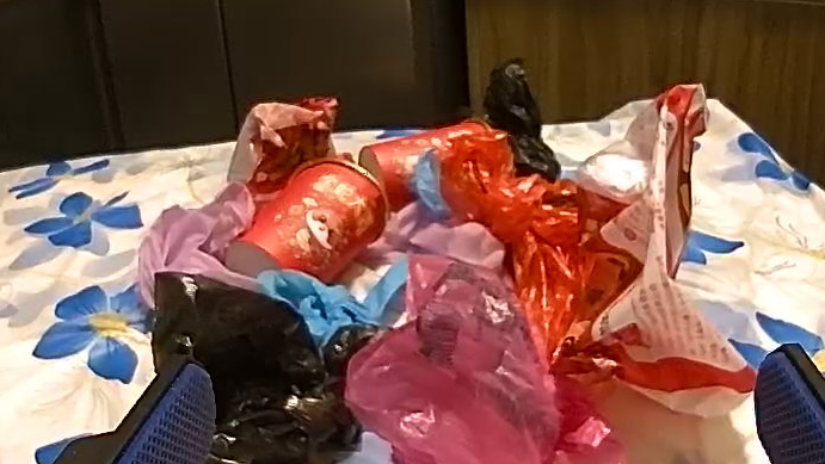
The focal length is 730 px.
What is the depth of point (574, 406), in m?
0.280
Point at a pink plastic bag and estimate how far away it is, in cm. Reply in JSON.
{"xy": [457, 389], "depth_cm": 25.5}
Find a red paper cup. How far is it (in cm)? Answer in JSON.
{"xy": [312, 228], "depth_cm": 38.4}
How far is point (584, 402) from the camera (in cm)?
28.1
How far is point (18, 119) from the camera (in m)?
1.211
